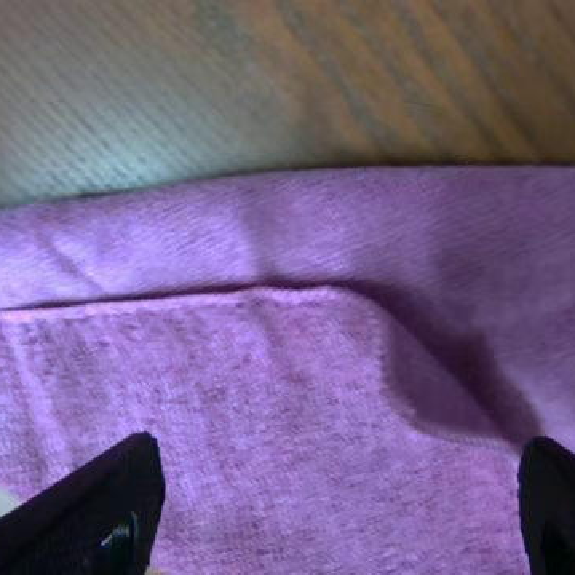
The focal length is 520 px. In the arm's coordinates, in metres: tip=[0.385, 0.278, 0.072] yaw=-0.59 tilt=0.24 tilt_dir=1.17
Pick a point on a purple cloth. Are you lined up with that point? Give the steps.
Purple cloth: at (345, 325)
Going straight down, the gripper lands at: (347, 350)
Gap right in the image: about -0.001 m
Gap up in the image: about 0.008 m
Image right, in the arm's axes = (cos(yaw), sin(yaw)) = (cos(-0.59), sin(-0.59)) = (0.831, -0.556)
Image up, in the arm's axes = (-sin(yaw), cos(yaw)) = (0.556, 0.831)
Move = gap right * image right + gap up * image up = -0.001 * (0.831, -0.556) + 0.008 * (0.556, 0.831) = (0.004, 0.007) m
Target = tip + move = (0.385, 0.278) + (0.004, 0.007) = (0.389, 0.285) m
Distance to move = sqrt(0.004^2 + 0.007^2) = 0.008 m
Lined up (within 0.02 m)? 0.008 < 0.02, so yes
